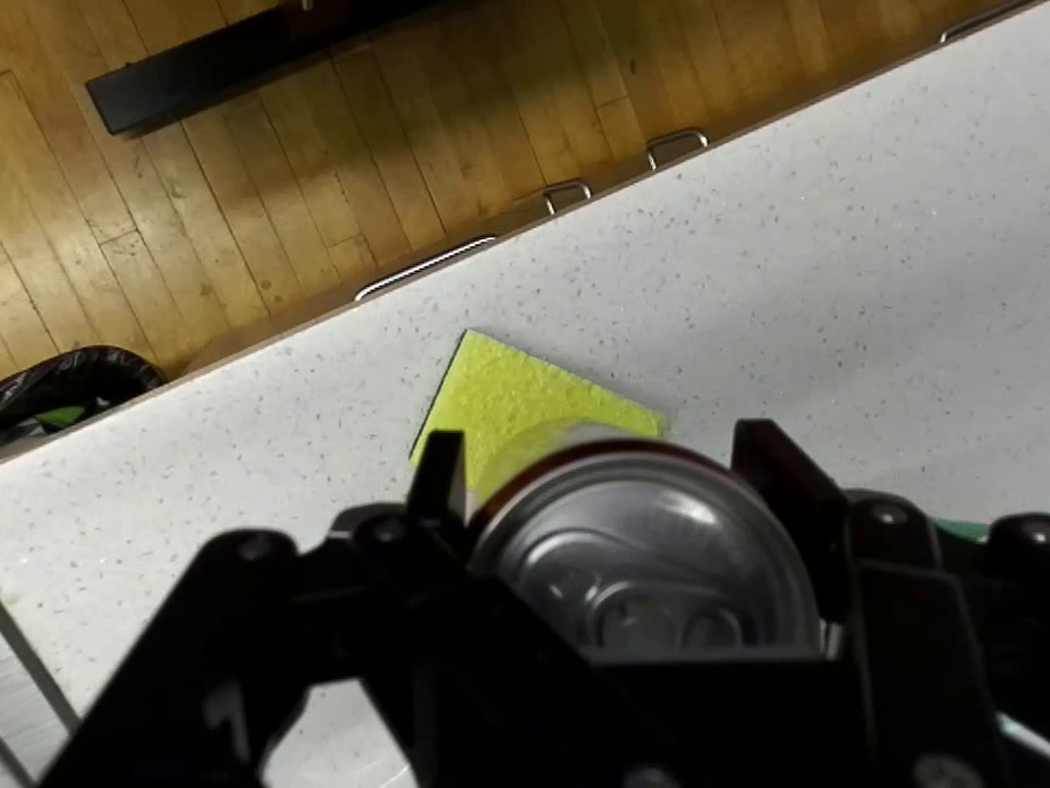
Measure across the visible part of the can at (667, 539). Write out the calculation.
Real size ≈ 4.8 cm
Endpoints: (479, 539), (789, 539)
Size in pixels = 789 − 479 = 310 px
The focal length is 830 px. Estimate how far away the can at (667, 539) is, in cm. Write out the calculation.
Depth = focal length × real size ÷ size in pixels = 830 × 4.8 ÷ 310 = 12.9 cm
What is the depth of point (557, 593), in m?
0.12
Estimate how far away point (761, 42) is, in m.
1.30
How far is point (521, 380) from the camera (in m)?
0.40
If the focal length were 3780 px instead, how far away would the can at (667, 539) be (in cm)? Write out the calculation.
Depth = focal length × real size ÷ size in pixels = 3780 × 4.8 ÷ 310 = 58.5 cm
